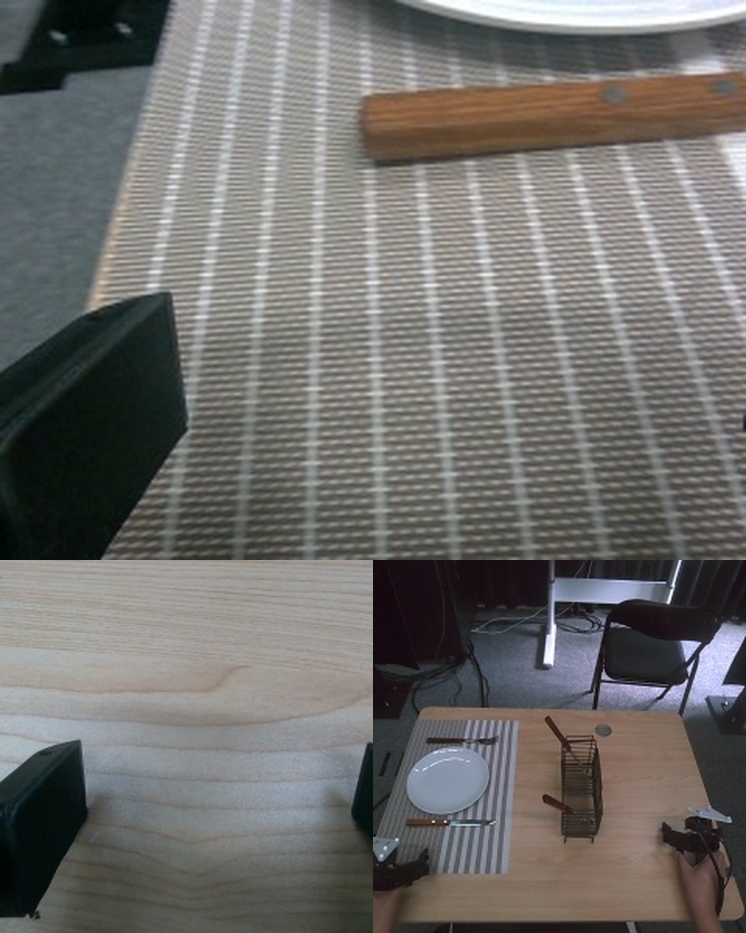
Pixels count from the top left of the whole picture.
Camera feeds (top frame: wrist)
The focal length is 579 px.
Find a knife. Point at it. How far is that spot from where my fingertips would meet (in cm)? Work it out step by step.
Where the fingertips would meet: at (460, 335), depth ≈ 11.4 cm
Knife: at (566, 115), depth ≈ 13.8 cm
Forward = object depth - fingertip depth = 13.8 - 11.4 = 2.4 cm
Right of the fingertips ≈ 2.8 cm
Down from the fingertips ≈ -5.1 cm
Straight-line distance = √(forward² + right² + down²) = √(2.4² + 2.8² + (-5.1)²) = 6.3 cm
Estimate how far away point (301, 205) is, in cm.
14.3
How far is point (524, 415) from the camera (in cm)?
11.2
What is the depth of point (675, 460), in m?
0.106
